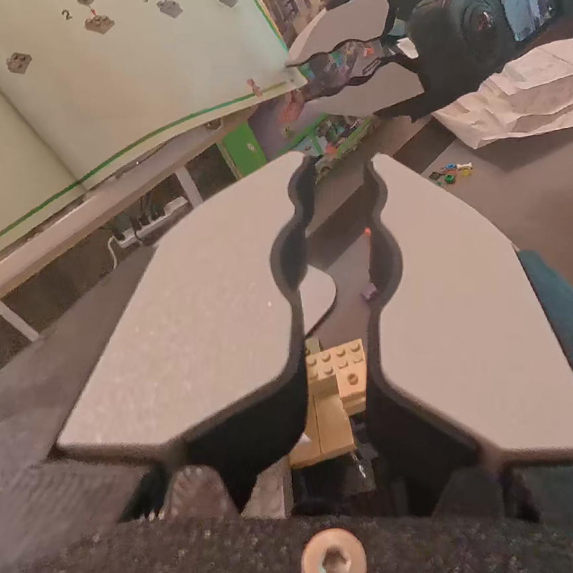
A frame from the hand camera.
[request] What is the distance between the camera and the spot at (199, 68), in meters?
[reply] Roughly 0.318 meters.
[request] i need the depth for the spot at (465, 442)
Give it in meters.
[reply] The spot at (465, 442) sits about 0.066 meters away.
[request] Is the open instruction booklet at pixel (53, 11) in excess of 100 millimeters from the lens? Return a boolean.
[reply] True
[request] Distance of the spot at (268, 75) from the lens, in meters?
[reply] I'd estimate 0.347 meters.
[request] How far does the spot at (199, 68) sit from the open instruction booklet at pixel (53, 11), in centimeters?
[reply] ~8.2 centimeters
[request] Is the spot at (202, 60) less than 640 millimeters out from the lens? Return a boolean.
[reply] True
